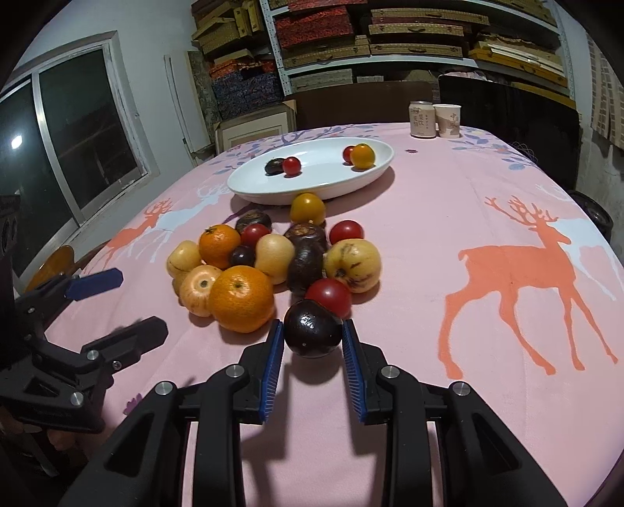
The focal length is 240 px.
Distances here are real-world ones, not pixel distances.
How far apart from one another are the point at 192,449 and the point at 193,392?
0.269 feet

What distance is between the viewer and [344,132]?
585mm

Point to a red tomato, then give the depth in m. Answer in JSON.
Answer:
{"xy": [330, 296], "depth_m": 0.151}

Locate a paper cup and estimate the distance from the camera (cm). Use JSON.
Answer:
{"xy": [447, 121], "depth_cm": 42.6}

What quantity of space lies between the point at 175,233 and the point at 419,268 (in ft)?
1.091

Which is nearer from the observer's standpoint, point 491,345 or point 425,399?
point 425,399

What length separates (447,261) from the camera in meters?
0.180

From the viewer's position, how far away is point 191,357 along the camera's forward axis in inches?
6.12

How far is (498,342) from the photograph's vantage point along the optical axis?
0.383 ft

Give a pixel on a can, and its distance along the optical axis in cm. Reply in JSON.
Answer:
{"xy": [422, 119], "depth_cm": 44.1}

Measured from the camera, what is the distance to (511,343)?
0.369 ft

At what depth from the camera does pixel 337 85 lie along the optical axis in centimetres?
111.7

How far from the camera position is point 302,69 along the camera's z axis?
1100 millimetres

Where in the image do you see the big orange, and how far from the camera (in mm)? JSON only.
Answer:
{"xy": [242, 298], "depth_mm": 147}

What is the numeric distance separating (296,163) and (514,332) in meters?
0.353

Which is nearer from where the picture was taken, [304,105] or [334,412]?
[334,412]

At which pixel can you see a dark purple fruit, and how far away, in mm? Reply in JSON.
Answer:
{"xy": [312, 327], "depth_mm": 111}

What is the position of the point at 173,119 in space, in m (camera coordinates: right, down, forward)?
(-0.939, -0.982, 1.179)

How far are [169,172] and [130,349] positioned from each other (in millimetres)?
1609

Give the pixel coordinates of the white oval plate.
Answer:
(323, 183)

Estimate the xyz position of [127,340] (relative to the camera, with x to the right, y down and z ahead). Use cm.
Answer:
(-9.5, 3.8, 9.1)

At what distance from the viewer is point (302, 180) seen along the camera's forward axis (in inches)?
13.64

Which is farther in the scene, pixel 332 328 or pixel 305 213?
pixel 305 213
